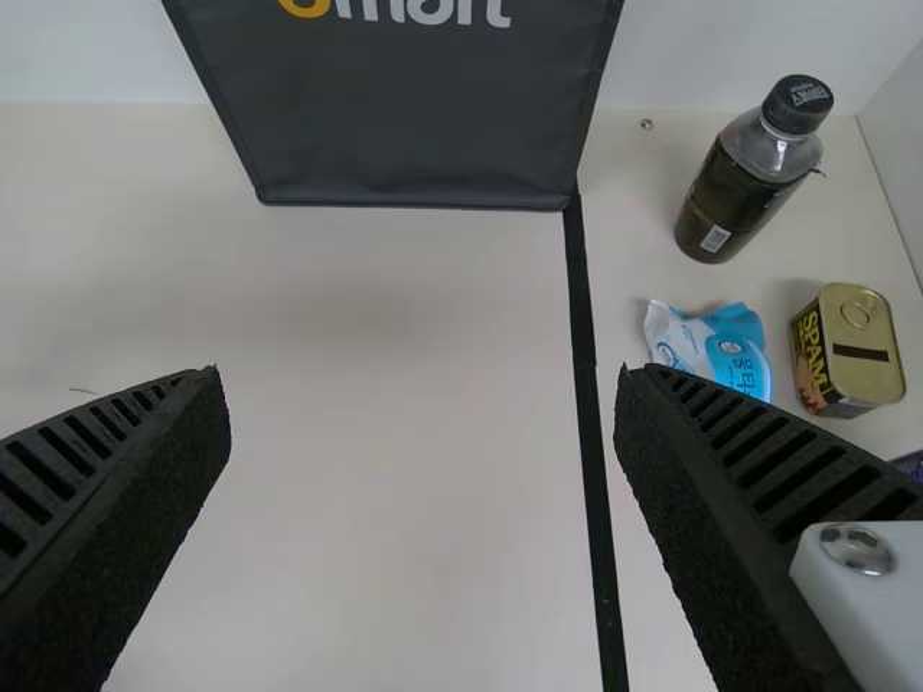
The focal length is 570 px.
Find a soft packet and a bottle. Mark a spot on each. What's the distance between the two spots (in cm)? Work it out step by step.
Soft packet: pixel (707, 348), depth ≈ 43.3 cm
Bottle: pixel (743, 179), depth ≈ 43.4 cm
Gap across the image ≈ 13.3 cm
Depth gap = 43.4 - 43.3 = 0.1 cm
Distance = sqrt(gap across the image^2 + depth gap^2) = sqrt(13.3^2 + 0.1^2) = 13.3 cm
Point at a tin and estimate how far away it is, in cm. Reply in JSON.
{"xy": [851, 351], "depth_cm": 44.3}
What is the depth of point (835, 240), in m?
0.547
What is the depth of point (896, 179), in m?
0.567
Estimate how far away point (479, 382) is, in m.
0.470
